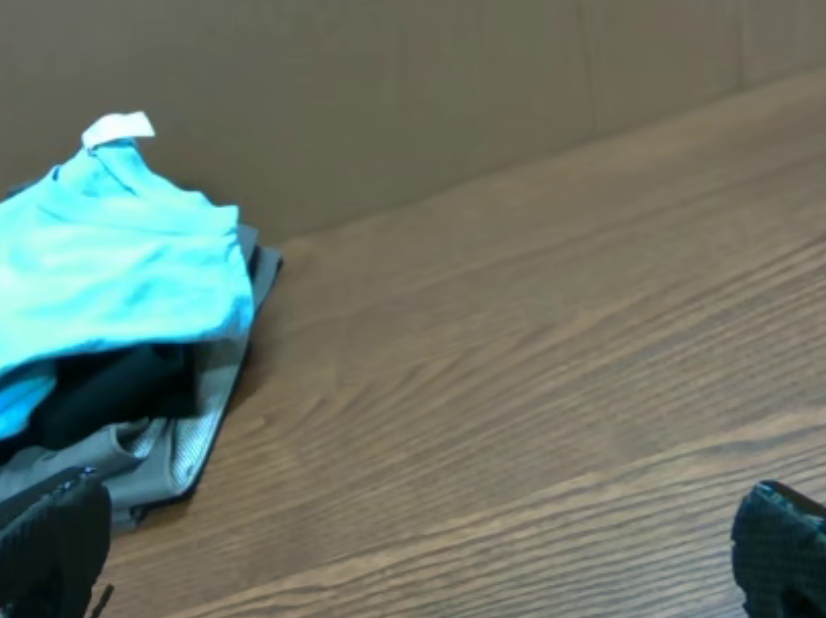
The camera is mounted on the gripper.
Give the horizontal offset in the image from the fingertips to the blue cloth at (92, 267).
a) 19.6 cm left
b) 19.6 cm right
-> a)
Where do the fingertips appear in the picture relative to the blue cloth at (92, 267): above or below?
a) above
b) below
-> b)
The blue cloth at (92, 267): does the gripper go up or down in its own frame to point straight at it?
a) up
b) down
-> b)
